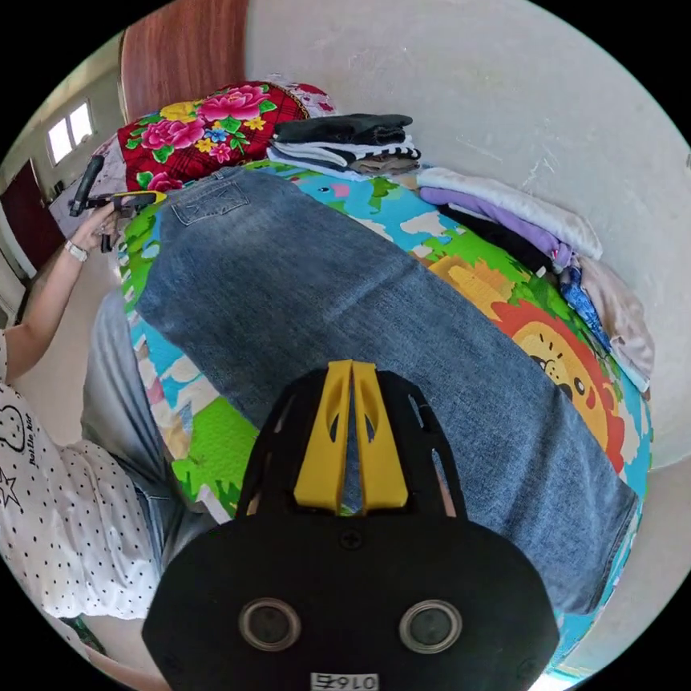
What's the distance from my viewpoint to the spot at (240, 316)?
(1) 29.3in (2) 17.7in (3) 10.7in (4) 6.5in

3

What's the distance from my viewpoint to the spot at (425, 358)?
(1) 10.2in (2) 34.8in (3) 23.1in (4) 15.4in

1

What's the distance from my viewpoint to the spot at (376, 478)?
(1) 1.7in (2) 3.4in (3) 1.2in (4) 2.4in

4

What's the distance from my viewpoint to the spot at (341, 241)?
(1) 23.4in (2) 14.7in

2

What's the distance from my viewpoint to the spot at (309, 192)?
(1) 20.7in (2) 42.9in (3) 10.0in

1

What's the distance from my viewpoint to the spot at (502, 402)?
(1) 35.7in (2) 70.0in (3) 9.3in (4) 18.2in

3

